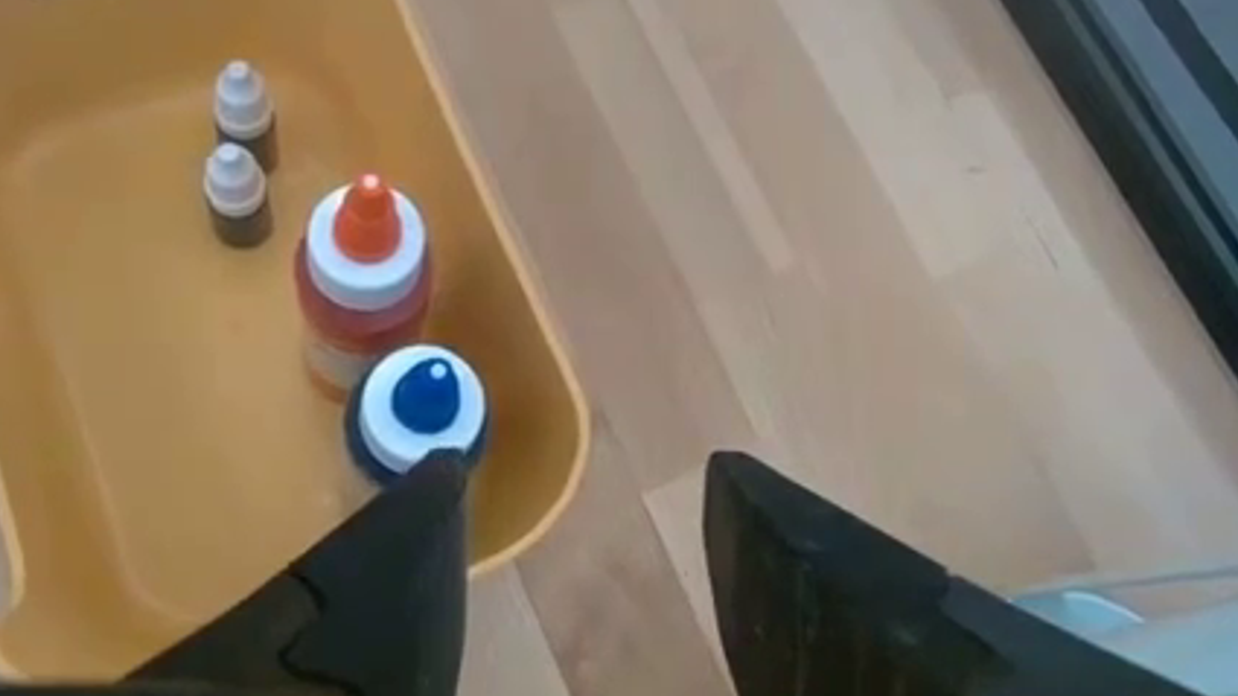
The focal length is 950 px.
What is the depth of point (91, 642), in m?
0.242
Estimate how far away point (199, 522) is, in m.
0.284
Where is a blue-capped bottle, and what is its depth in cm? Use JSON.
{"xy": [418, 400], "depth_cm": 20.7}
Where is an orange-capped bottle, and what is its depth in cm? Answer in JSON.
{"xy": [365, 266], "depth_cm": 21.8}
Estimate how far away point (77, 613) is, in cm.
24.6
